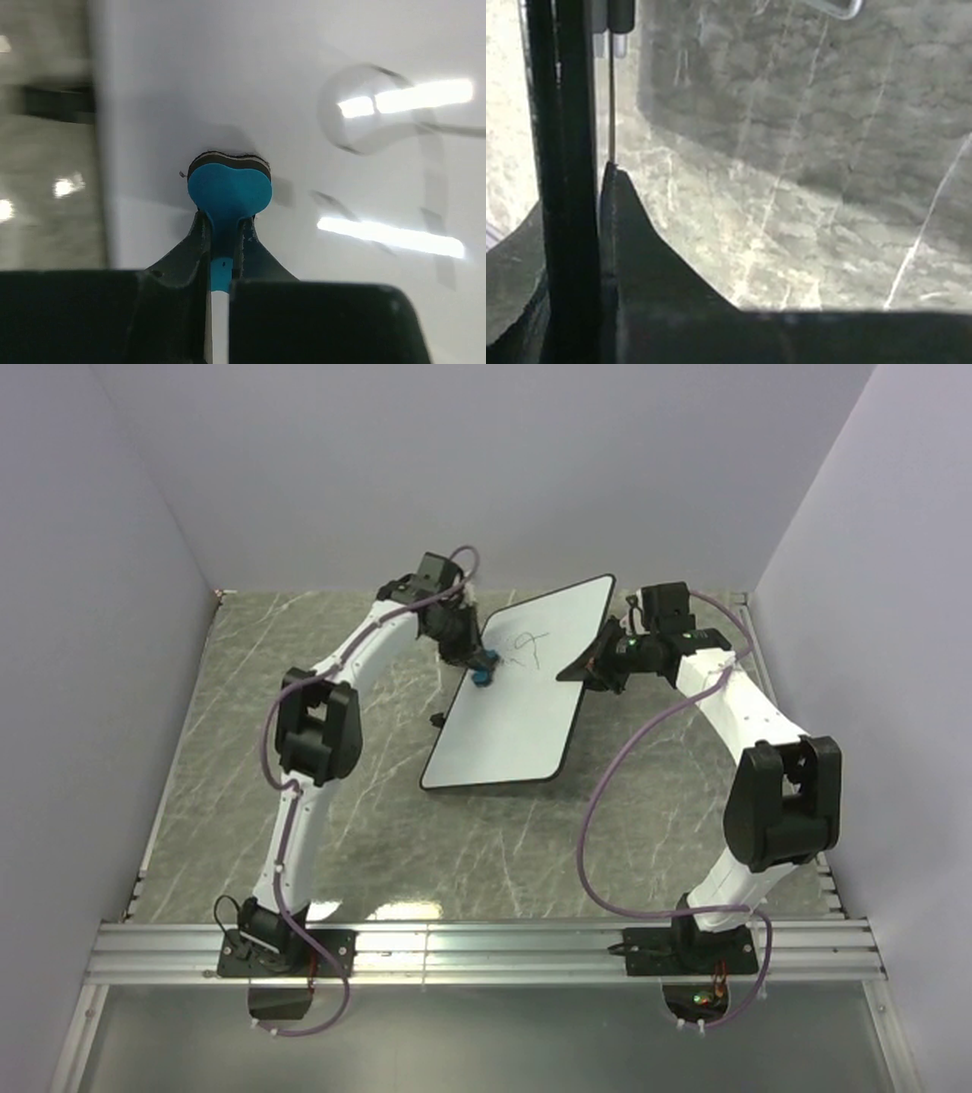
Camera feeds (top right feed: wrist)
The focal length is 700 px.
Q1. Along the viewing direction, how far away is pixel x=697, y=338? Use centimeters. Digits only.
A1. 3.4

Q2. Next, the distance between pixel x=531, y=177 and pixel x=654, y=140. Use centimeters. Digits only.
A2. 22.4

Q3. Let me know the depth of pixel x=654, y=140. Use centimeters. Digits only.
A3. 45.1

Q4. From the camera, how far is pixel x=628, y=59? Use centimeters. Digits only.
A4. 43.0

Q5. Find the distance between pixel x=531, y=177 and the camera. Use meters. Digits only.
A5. 0.628

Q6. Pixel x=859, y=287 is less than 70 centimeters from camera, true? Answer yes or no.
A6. yes

